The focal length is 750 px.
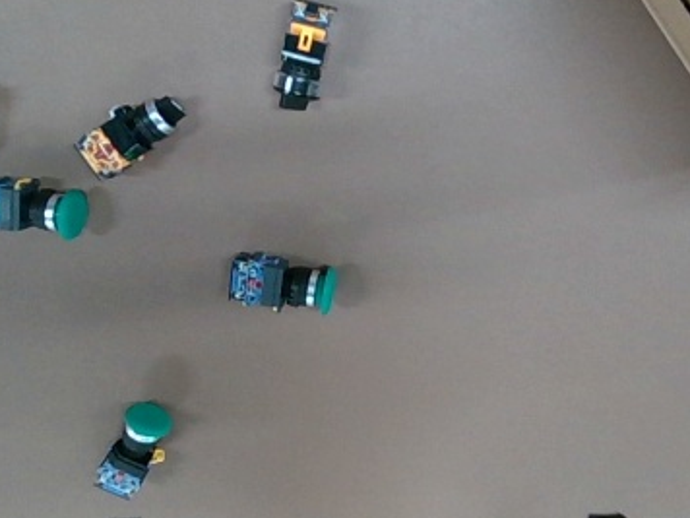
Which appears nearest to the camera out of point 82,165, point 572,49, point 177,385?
point 572,49

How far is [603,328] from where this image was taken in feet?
1.981

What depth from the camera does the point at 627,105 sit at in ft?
1.803

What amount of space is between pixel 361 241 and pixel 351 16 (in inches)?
6.68

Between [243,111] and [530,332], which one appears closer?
[243,111]

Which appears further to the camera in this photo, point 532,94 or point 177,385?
point 177,385

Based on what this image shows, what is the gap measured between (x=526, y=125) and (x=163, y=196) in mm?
284

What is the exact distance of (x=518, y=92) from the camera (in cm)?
55.2

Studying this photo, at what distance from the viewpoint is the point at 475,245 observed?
23.23 inches

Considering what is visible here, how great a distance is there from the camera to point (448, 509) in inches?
26.12

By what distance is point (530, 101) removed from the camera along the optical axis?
55.4 centimetres

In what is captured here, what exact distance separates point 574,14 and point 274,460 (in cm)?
43.9

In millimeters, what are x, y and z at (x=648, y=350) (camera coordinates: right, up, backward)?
(254, -76, -607)

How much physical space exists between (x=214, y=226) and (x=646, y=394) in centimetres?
38.6

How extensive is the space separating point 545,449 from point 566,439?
20 millimetres

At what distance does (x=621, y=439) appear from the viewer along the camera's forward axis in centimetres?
63.3

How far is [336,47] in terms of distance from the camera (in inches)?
21.72

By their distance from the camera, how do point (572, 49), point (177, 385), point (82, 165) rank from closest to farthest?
point (572, 49) → point (82, 165) → point (177, 385)

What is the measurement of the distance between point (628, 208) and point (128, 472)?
45.8 cm

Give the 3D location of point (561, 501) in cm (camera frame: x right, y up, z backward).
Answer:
(19.3, -21.7, -65.5)

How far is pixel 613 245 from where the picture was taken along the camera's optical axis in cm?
58.2

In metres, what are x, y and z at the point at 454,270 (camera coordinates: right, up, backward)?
(0.088, -0.009, -0.597)

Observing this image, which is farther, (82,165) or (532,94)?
(82,165)
